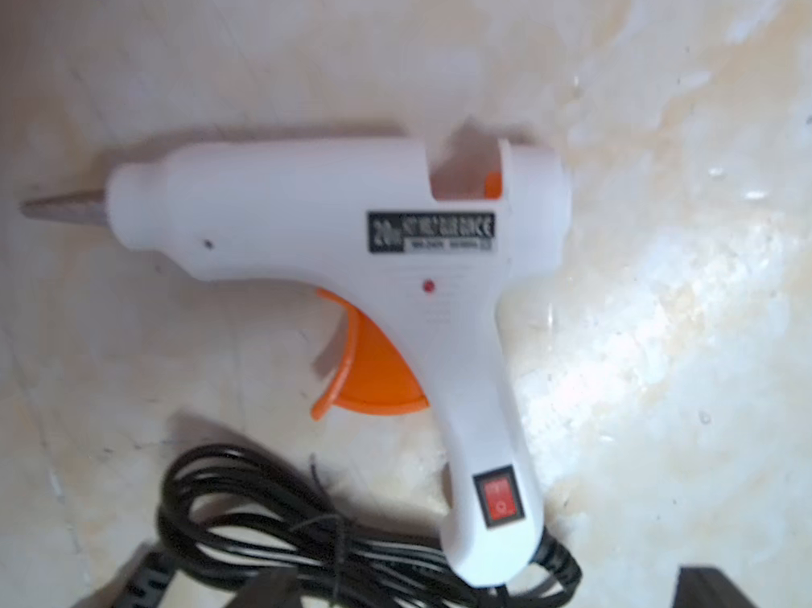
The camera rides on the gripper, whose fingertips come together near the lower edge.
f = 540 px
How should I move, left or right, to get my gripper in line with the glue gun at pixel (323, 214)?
From what I can see, left.
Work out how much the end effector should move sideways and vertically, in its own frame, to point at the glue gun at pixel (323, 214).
Shift 0.036 meters left and 0.047 meters up.
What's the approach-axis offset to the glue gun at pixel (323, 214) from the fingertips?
Roughly 0.055 meters.
